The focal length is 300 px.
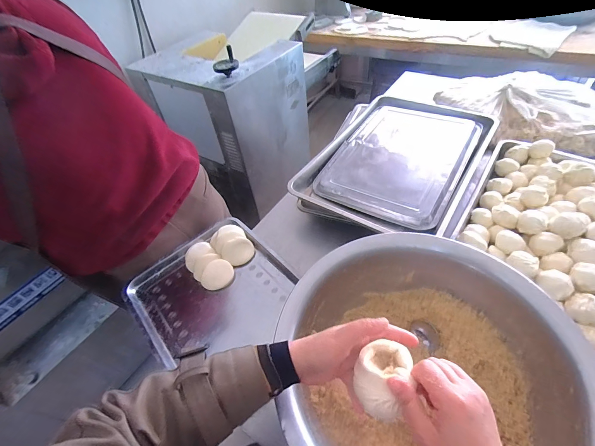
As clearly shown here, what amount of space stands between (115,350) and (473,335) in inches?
45.44

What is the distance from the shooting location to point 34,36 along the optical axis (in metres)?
0.48

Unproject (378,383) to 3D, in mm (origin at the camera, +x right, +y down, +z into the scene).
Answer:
(84, 167, 310)

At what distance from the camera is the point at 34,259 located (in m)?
0.89

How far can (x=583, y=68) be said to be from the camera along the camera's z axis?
4.713ft

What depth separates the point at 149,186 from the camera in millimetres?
689

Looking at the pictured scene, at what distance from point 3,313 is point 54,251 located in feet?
1.45

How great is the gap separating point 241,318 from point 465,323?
1.449 ft

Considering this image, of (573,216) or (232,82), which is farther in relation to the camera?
(232,82)

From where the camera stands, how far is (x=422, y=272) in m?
0.59

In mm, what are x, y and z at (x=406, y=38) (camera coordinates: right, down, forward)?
(659, -1121, 1805)

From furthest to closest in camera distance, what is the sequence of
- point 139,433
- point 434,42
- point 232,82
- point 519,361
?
1. point 434,42
2. point 232,82
3. point 519,361
4. point 139,433

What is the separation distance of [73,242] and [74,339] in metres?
0.65

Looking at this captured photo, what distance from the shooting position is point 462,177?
778 millimetres

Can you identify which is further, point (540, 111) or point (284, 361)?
point (540, 111)

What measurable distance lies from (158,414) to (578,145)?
1219mm

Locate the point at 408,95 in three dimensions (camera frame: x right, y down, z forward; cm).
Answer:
(48.6, -55.9, 130.3)

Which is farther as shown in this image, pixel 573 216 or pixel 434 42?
pixel 434 42

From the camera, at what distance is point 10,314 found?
0.86 metres

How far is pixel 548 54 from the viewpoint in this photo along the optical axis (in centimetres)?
144.6

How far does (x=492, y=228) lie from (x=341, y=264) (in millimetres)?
418

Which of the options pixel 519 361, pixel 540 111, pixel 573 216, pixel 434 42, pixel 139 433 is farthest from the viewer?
pixel 434 42

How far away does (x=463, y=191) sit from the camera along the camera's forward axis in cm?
70.7
